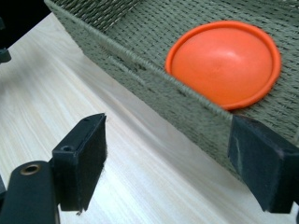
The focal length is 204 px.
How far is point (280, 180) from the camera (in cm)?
6.9
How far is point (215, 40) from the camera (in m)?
0.303
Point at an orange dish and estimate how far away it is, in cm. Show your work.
Location: (224, 60)
Edges: (186, 33), (271, 88)
Apparent size = sqrt((271 - 186)^2 + (88 - 33)^2) = 101 px
Physical size: about 14.7 cm
Depth = focal length * physical size / apparent size = 204 * 14.7 / 101 = 29.7 cm
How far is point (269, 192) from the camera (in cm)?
7.3
